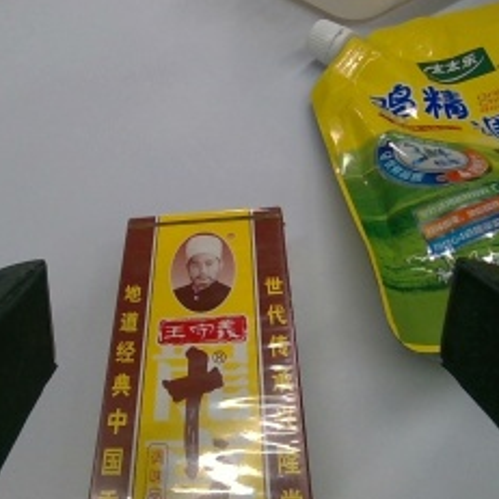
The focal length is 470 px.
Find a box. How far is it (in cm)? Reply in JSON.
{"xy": [201, 452], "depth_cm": 12.6}
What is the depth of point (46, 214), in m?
0.222
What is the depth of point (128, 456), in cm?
12.8
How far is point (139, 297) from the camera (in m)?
0.159
